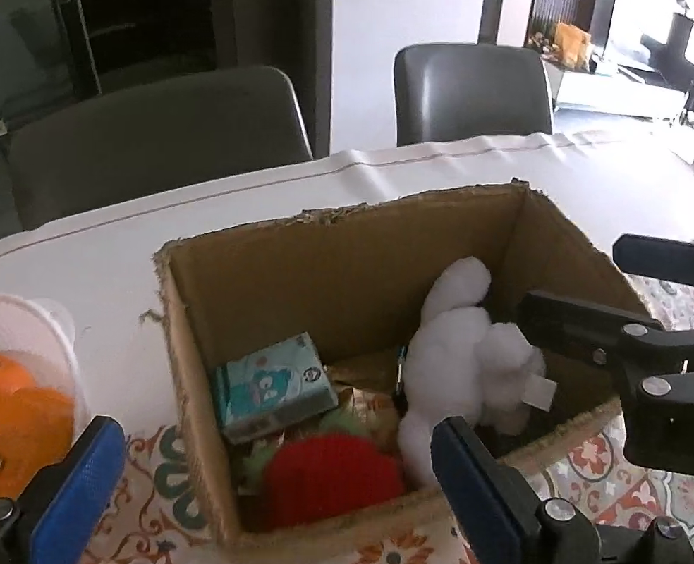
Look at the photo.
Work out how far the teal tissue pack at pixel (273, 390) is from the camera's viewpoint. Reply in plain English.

Along the camera's viewing axis, the teal tissue pack at pixel (273, 390) is 248 mm out.

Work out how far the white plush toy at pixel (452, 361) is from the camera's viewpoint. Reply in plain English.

Along the camera's viewing axis, the white plush toy at pixel (452, 361) is 245 mm out.

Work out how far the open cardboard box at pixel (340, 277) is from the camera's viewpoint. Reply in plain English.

Along the camera's viewing axis, the open cardboard box at pixel (340, 277) is 256 mm out.

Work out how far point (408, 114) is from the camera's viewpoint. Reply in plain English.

Along the camera's viewing axis, point (408, 114) is 615 mm out.

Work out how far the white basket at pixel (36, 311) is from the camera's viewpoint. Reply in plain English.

Along the camera's viewing axis, the white basket at pixel (36, 311) is 252 mm out.

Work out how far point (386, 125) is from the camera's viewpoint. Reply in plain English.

Along the camera's viewing axis, point (386, 125) is 1533 mm out.

